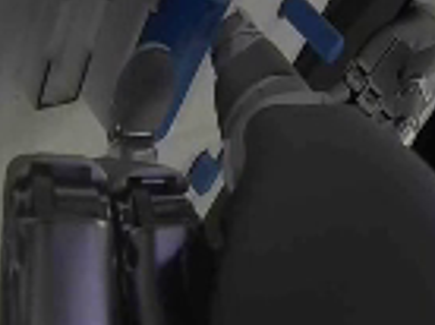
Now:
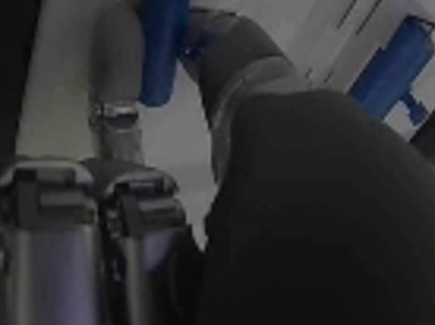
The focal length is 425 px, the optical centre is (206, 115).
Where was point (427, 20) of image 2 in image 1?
out of view
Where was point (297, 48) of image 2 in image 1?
[32, 31]
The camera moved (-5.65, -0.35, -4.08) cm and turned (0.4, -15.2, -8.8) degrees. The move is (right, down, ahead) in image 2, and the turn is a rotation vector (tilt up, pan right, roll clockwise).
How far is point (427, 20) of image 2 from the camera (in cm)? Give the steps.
Match in image 1: out of view, so can't triangulate
Depth by eye ~ 19.4 cm
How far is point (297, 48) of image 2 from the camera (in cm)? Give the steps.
Match in image 1: (32, 31)
Lens distortion: too large to triangulate
Depth by eye ~ 18.2 cm
